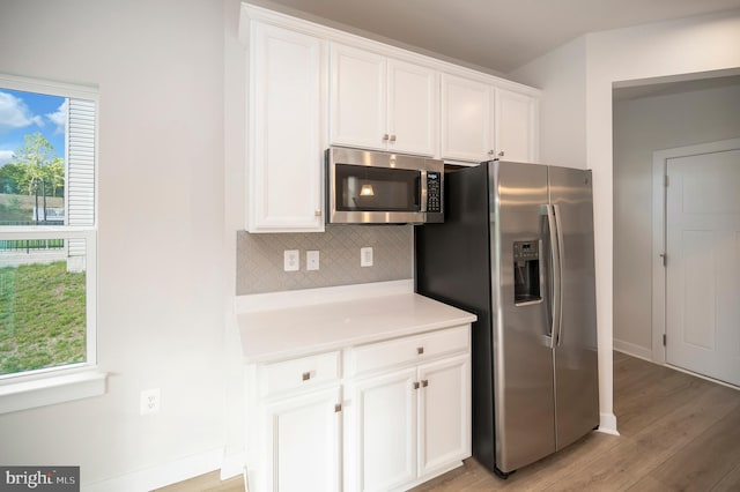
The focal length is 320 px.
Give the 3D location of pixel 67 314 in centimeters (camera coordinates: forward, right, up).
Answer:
(164, -156, -35)

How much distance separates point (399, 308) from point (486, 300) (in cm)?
50

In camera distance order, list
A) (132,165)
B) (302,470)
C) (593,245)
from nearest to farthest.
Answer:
(302,470)
(132,165)
(593,245)

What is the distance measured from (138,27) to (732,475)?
4.04 meters

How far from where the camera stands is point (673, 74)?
82.2 inches

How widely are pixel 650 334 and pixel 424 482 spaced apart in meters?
3.03

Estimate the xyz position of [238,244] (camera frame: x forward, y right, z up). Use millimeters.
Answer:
(1823, -753, 10)

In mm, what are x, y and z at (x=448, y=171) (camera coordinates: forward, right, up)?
(2100, 516, 493)

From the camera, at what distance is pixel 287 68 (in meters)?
1.60

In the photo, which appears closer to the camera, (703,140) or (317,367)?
(317,367)

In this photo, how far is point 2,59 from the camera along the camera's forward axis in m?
1.44

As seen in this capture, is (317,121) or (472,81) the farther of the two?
(472,81)

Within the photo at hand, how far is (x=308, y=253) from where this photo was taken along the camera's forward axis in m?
1.99

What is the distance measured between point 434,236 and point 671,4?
197 centimetres

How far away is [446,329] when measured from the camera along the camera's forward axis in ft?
5.57

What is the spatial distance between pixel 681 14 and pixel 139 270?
3.60 metres

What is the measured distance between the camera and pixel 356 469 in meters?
1.46

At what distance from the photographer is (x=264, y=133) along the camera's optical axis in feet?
5.15

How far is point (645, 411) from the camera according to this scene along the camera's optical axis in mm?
2383

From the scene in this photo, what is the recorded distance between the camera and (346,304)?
80.0 inches

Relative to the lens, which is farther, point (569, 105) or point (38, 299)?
point (569, 105)

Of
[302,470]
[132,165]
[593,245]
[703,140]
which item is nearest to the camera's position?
[302,470]

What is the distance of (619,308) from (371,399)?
3407 millimetres
